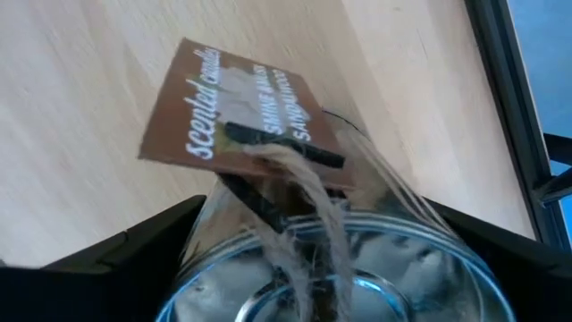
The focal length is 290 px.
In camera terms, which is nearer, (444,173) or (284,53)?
(284,53)

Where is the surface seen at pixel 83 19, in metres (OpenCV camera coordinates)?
(-0.174, -0.122, 0.249)

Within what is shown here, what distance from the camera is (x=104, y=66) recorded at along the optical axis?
0.857 ft

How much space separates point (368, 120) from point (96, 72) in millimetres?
259

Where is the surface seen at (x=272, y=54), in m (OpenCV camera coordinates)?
(-0.011, -0.096, 0.264)

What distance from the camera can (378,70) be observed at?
0.272 m

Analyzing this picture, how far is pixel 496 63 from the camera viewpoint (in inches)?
10.30

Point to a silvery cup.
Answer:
(379,255)

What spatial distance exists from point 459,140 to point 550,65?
10.4 cm

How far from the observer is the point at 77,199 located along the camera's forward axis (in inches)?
11.67

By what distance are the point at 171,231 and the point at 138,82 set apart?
0.763 ft

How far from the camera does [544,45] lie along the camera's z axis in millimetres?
268

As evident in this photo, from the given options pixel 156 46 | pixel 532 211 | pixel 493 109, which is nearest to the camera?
pixel 156 46

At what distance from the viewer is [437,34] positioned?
26.4 cm

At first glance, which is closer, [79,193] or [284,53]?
[284,53]

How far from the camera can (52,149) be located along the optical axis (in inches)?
11.04

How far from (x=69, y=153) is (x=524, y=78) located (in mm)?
437

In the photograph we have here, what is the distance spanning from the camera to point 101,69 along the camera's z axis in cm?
26.2
